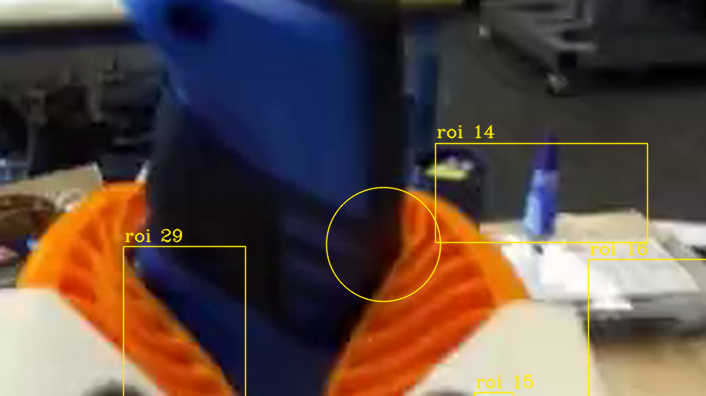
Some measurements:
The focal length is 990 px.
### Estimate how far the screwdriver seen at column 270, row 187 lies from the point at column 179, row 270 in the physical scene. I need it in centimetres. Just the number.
1.7

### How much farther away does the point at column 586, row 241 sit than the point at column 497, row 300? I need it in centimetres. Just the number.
86.1

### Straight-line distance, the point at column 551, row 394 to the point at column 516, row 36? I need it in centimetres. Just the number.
406.5

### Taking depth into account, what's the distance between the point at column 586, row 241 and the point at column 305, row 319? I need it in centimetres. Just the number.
88.2

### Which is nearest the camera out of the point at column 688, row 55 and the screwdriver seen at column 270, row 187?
screwdriver seen at column 270, row 187

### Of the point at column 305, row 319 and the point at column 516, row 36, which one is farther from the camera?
point at column 516, row 36

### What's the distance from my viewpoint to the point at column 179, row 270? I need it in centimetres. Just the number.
12.2

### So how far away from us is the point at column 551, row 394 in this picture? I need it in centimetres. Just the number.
9.8

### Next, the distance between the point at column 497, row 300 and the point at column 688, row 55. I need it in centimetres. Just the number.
398.7

